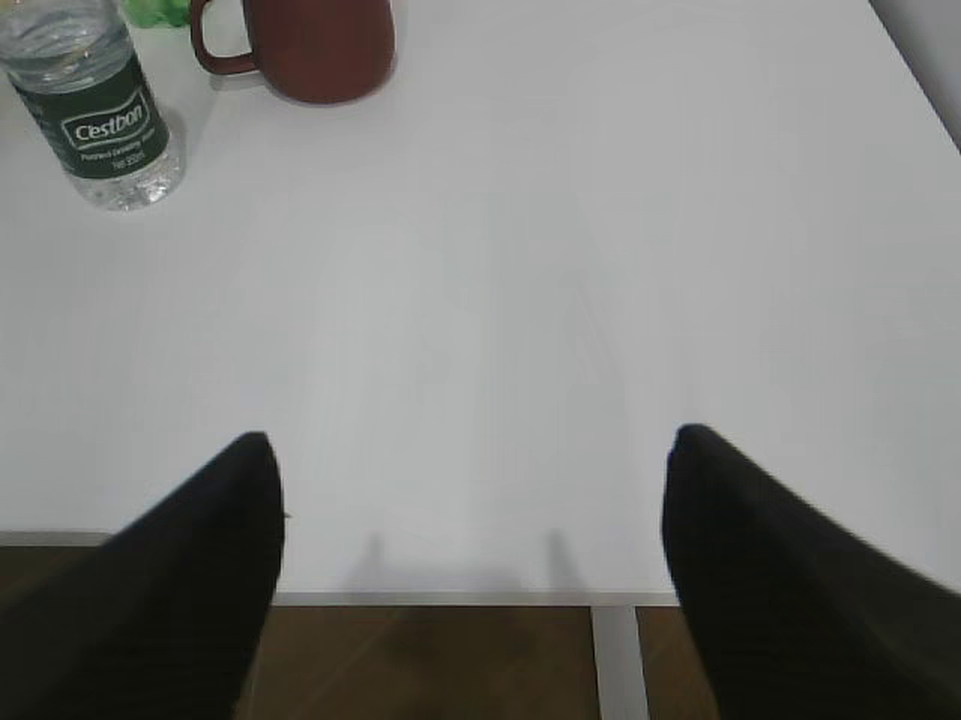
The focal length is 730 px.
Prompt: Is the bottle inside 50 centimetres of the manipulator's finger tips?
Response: yep

